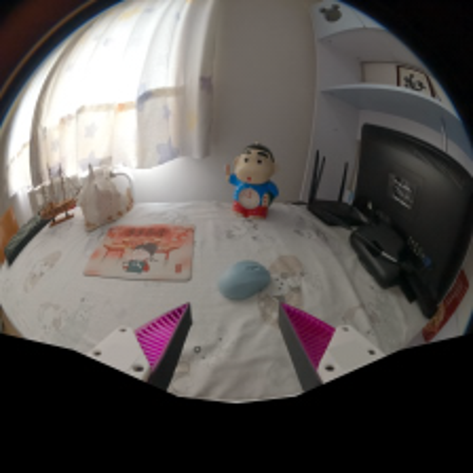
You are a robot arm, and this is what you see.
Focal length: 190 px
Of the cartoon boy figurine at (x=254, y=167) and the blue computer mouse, the cartoon boy figurine is taller.
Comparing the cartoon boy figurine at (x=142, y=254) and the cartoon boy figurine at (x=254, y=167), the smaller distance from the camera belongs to the cartoon boy figurine at (x=142, y=254).
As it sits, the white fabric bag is 5.5 in tall.
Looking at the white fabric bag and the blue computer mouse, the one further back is the white fabric bag.
